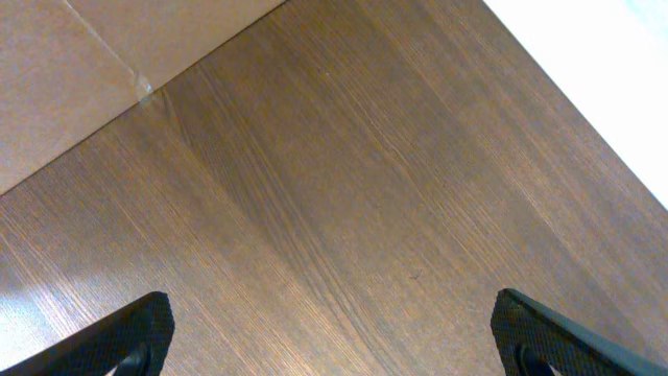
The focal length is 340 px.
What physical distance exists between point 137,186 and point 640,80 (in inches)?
23.42

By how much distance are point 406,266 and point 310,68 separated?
0.866ft

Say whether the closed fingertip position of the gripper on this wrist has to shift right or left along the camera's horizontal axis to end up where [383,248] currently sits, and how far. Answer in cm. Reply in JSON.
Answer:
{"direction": "right", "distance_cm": 5.7}

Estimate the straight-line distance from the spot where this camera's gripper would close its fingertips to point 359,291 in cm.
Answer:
30.1

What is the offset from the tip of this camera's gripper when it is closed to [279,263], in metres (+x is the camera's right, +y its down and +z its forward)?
(-0.061, 0.049, 0.280)

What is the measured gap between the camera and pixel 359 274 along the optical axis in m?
0.39

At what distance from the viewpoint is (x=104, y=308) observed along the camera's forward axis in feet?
1.14

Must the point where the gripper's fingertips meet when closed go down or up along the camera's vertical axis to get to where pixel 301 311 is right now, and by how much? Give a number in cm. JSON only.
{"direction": "down", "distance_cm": 10.1}

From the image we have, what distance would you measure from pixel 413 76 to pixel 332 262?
9.99 inches

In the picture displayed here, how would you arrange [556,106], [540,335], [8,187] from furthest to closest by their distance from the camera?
[556,106] > [8,187] > [540,335]

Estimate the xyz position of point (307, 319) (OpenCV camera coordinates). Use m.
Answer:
(-0.031, 0.143, 0.371)

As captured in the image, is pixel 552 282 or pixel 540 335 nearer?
pixel 540 335

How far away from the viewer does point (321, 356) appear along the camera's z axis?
36.8 cm

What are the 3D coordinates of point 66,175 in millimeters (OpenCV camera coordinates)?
(-288, -14, 359)

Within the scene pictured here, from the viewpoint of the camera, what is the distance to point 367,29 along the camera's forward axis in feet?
1.42

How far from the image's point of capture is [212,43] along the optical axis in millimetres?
399

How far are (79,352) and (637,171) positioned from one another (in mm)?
602

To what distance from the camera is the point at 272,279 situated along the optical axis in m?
0.37

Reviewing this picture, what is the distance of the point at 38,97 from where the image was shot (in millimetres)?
357

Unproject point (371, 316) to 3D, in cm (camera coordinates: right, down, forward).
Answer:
(4.0, 14.4, 38.1)

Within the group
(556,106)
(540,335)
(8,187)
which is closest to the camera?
(540,335)

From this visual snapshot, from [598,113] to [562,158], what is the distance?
7.7 centimetres

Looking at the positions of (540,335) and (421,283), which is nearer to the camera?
(540,335)

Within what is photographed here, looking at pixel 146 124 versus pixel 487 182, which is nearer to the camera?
pixel 146 124

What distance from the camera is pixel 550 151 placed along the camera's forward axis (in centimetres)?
44.4

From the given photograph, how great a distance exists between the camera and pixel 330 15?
1.405 feet

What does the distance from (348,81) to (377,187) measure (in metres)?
0.14
